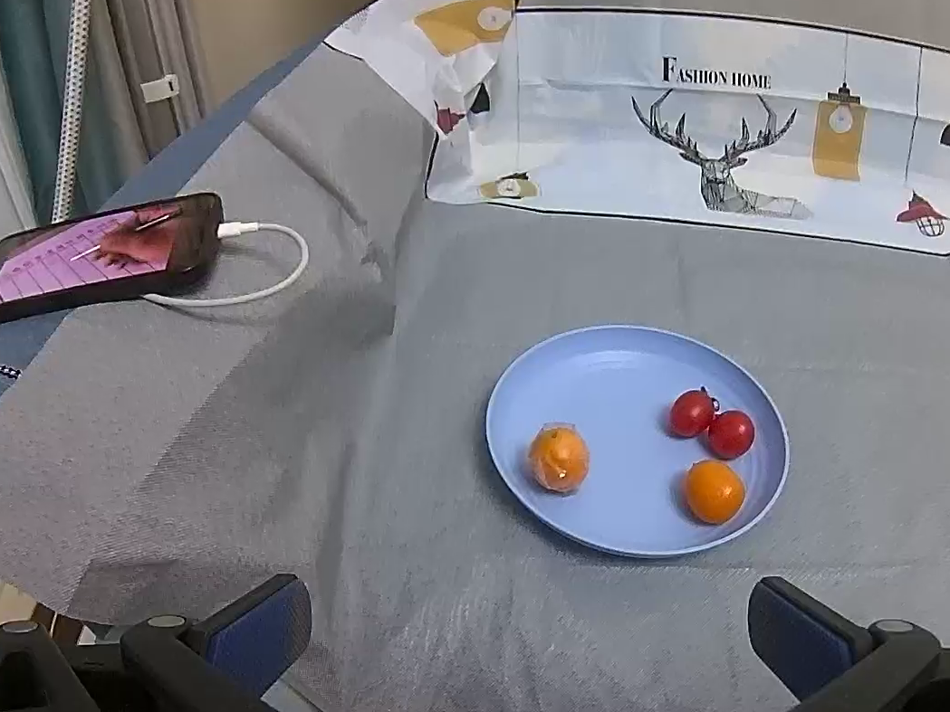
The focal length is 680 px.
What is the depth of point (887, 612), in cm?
35.3
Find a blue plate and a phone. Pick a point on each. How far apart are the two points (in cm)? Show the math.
Blue plate: pixel (609, 375), depth ≈ 47.5 cm
Phone: pixel (97, 258), depth ≈ 29.6 cm
Offset across the image ≈ 28.9 cm
Depth offset = 47.5 − 29.6 = 17.9 cm
Distance = √(offset across the image² + depth offset²) = √(28.9² + 17.9²) = 34.0 cm
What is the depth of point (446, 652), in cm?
34.1
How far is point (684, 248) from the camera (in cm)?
61.0
